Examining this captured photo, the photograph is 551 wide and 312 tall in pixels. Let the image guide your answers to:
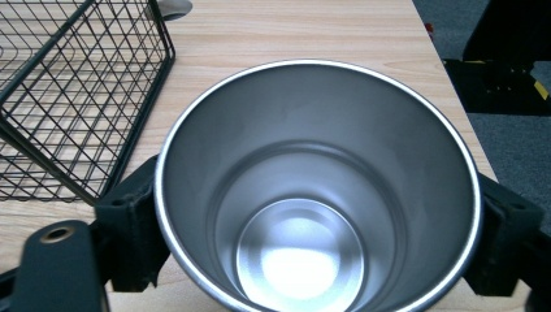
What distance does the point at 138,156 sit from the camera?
0.581 ft

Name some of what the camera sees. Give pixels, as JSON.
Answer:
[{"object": "shiny round steel cup", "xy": [317, 189]}]

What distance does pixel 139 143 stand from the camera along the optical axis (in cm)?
18.3

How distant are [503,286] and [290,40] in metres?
0.23

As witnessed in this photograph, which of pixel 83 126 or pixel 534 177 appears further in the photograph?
pixel 534 177

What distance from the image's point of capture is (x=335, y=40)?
24.6 centimetres

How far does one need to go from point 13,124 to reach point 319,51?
0.770 ft

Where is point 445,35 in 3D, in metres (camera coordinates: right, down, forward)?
(0.809, -0.571, 1.333)

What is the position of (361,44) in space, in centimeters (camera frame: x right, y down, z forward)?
(7.5, -9.5, 24.2)

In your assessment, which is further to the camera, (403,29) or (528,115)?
(528,115)

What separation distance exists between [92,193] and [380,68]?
0.22 metres

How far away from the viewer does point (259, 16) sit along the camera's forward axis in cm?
27.6

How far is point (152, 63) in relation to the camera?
234mm

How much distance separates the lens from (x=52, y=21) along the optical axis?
0.931 feet

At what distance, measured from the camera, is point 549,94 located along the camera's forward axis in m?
1.01

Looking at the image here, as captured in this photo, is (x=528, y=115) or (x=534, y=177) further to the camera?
(x=528, y=115)

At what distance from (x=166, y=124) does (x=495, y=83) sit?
1.25 m

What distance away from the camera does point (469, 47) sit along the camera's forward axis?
105.5 cm
